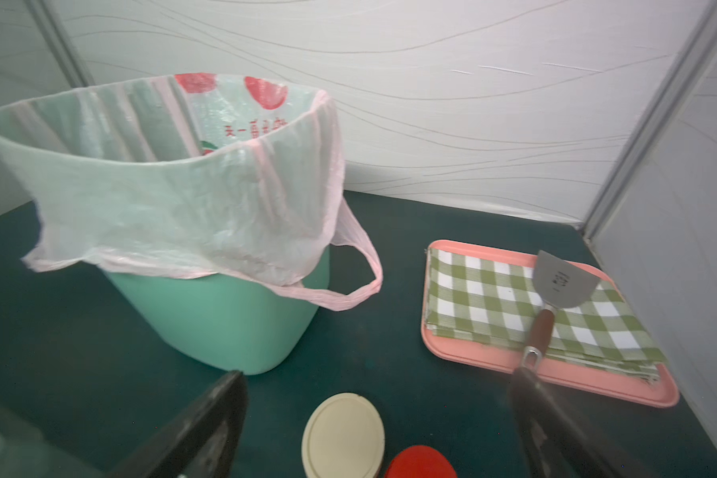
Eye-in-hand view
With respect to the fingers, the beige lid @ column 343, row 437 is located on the left.
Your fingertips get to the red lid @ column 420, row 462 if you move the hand 40 millimeters right, 197 millimeters down and 70 millimeters forward.
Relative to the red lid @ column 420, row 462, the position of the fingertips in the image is higher.
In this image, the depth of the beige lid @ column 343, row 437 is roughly 265 millimeters.
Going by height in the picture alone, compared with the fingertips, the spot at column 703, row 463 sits lower.
